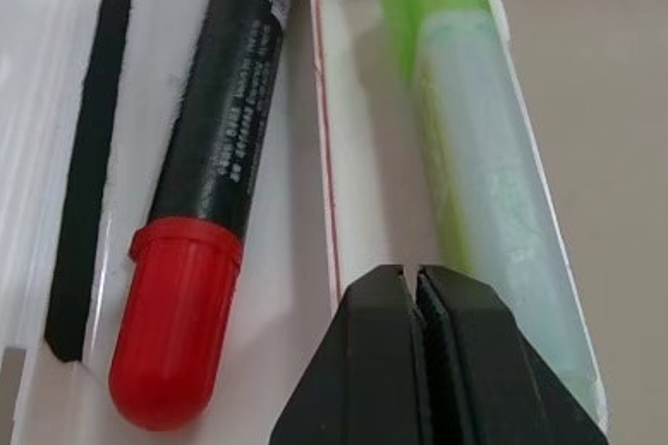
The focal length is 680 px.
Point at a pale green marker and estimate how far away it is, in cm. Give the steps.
Position in the image: (493, 213)
Opposite edges: (431, 189), (536, 159)
Size in the image = sqrt((536 - 431)^2 + (189 - 159)^2) = 109 px
Actual size ≈ 1.9 cm
Distance from the camera = focal length * actual size / size in the image = 680 * 1.9 / 109 = 11.9 cm
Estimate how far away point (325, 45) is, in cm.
15.8
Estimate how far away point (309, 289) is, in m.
0.126
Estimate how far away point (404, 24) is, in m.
0.141
